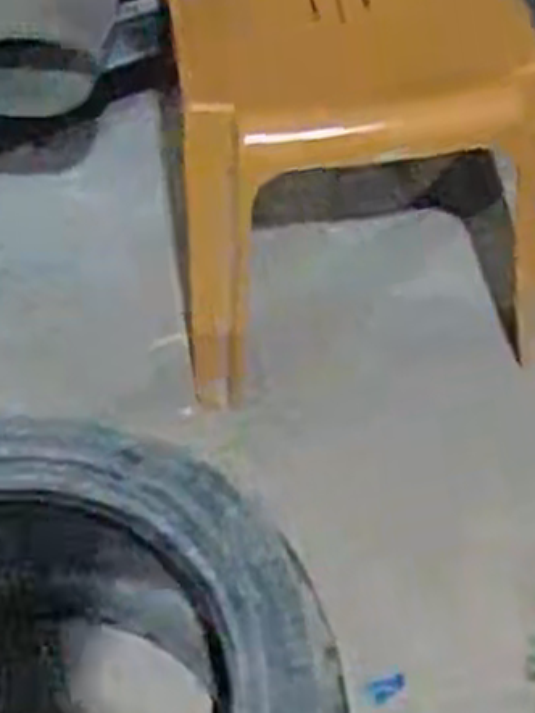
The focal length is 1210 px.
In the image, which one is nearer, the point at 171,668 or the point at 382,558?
the point at 171,668

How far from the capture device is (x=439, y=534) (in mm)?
1490

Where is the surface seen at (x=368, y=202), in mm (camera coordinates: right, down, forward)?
(139, -212, 1645)

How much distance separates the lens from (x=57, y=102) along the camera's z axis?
56.91 inches

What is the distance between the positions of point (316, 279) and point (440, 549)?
0.437 meters

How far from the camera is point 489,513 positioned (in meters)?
1.453

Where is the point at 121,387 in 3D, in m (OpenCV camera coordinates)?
(-0.200, 0.041, 1.685)

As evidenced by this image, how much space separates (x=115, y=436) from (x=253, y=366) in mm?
584

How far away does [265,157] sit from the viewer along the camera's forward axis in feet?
4.240

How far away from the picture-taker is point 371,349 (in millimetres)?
1683

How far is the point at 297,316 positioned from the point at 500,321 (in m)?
0.312

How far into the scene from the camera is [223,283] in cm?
150.7

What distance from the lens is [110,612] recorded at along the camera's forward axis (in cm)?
125.4

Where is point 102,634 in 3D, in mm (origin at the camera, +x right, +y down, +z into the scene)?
(-168, 279, 1280)

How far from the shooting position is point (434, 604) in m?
1.402

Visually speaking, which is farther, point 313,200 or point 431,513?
point 313,200

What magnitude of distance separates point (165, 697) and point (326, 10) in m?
0.785

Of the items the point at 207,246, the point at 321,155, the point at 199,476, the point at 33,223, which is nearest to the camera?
the point at 199,476

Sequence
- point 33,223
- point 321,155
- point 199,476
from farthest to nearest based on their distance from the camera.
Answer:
1. point 33,223
2. point 321,155
3. point 199,476

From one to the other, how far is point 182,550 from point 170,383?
57.4cm

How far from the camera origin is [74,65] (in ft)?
4.494

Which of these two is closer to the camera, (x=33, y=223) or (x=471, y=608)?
(x=471, y=608)

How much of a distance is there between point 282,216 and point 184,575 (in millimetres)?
734
